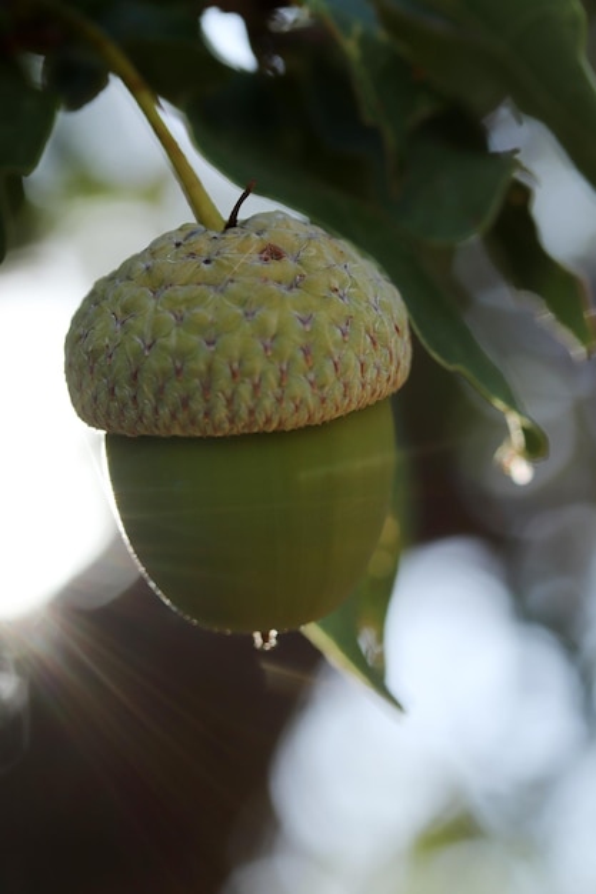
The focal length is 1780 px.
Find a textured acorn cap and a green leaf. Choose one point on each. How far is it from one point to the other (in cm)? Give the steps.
Textured acorn cap: pixel (237, 334), depth ≈ 10.5 cm
Green leaf: pixel (348, 216), depth ≈ 12.0 cm
Gap across the image ≈ 1.1 cm
Depth gap = 12.0 - 10.5 = 1.5 cm
Total distance = sqrt(gap across the image^2 + depth gap^2) = sqrt(1.1^2 + 1.5^2) = 1.9 cm
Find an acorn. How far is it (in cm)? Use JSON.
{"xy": [246, 414], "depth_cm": 10.5}
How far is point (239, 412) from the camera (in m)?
0.105
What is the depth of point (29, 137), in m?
0.122
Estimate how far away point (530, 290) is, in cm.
13.4
